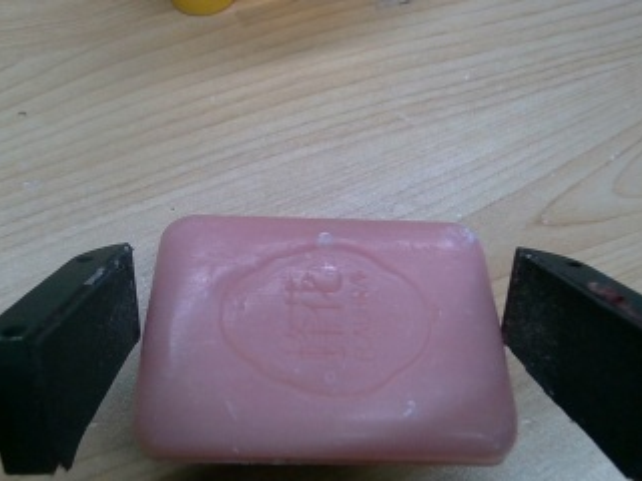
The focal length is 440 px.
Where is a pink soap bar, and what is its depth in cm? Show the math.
Pixel: (322, 349)
Edge pixels: (143, 339), (500, 339)
Size in pixels = 500 - 143 = 357 px
Actual size: about 6.3 cm
Distance = focal length * actual size / size in pixels = 440 * 6.3 / 357 = 7.8 cm
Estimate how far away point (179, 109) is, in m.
0.151
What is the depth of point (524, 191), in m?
0.141
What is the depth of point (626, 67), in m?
0.169
